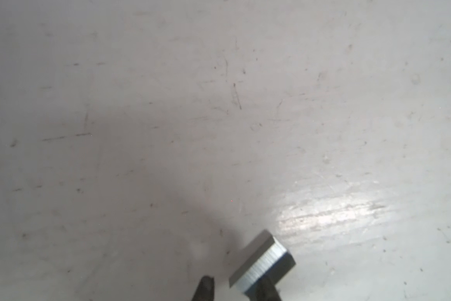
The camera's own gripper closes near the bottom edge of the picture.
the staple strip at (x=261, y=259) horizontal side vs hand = Right.
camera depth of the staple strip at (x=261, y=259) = 10 cm.
